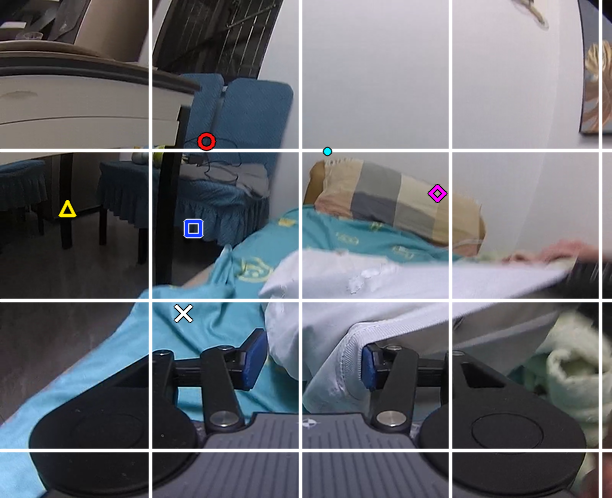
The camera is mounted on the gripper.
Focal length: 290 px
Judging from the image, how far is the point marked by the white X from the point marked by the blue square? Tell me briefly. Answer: Estimated: 83.8 cm.
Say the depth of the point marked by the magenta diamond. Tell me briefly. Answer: Looks like 108.6 cm.
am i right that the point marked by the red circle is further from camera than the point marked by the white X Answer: Yes
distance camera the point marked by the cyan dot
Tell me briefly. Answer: Depth: 129.1 cm.
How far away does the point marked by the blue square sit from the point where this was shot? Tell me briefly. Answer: Looks like 109.4 cm.
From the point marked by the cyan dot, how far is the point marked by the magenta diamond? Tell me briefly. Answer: ~55.4 cm
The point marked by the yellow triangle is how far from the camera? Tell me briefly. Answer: Roughly 98.1 cm.
